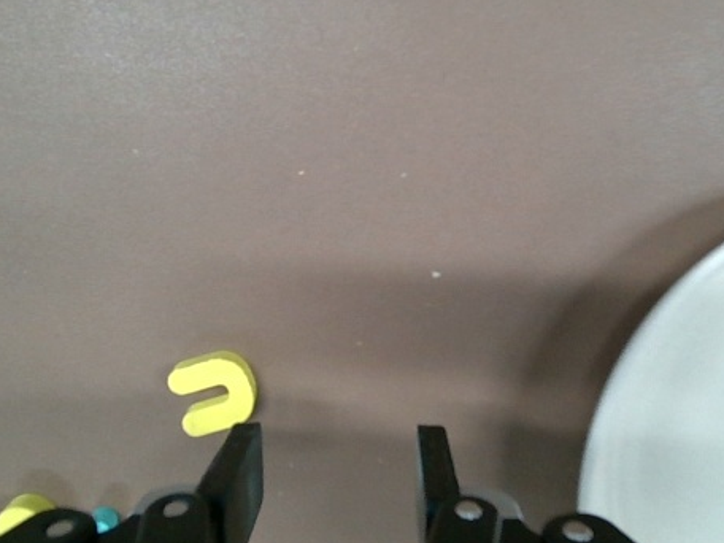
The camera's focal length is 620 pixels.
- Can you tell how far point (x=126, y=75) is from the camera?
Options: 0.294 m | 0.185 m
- 0.185 m
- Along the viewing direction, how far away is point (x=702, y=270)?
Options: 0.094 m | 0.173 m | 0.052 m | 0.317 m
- 0.173 m
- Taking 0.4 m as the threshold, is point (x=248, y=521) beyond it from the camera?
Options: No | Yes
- No
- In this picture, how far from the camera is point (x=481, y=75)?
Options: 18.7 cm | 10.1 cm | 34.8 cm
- 18.7 cm
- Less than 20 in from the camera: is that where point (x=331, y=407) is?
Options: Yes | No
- Yes
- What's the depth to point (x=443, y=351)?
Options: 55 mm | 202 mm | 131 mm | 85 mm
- 202 mm
